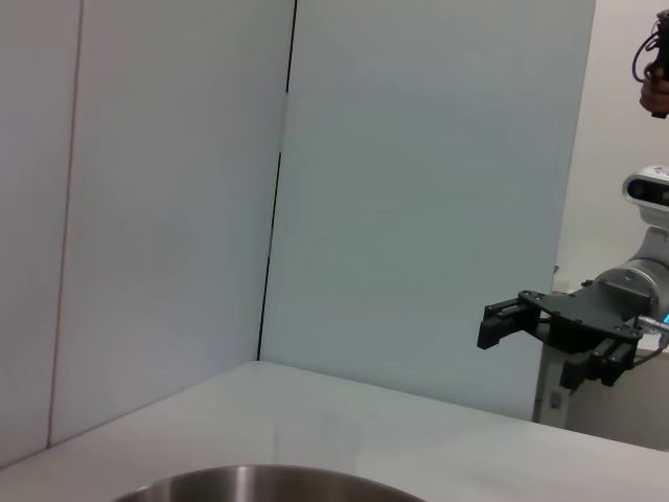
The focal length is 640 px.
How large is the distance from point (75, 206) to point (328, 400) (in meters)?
0.399

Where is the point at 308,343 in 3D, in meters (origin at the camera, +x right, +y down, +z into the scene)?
(-0.027, 0.131, 0.929)

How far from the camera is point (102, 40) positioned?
580 mm

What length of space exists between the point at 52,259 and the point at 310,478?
311 millimetres

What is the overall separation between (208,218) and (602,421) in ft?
4.883

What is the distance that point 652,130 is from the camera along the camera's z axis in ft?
7.221

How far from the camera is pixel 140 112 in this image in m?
0.638

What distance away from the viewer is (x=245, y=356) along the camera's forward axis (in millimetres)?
923

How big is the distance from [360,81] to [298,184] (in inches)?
6.64

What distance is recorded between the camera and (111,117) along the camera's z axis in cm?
60.1

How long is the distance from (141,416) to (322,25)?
0.573 metres

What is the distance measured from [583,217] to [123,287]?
1990mm

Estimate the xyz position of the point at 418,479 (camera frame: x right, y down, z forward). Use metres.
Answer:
(0.087, 0.215, 0.610)

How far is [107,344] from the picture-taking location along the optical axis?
64.3 cm

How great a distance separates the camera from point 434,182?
33.65 inches

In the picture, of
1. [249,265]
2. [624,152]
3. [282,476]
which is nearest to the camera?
[282,476]

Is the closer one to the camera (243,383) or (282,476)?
(282,476)

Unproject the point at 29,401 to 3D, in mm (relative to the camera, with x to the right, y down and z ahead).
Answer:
(-259, 129, 561)

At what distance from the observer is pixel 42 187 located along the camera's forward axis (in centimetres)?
53.9

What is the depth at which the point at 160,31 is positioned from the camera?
2.135 feet

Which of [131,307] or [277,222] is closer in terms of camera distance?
[131,307]

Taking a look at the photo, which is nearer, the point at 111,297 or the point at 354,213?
the point at 111,297

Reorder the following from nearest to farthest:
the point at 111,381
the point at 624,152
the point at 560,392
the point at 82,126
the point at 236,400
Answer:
the point at 82,126 < the point at 111,381 < the point at 236,400 < the point at 560,392 < the point at 624,152
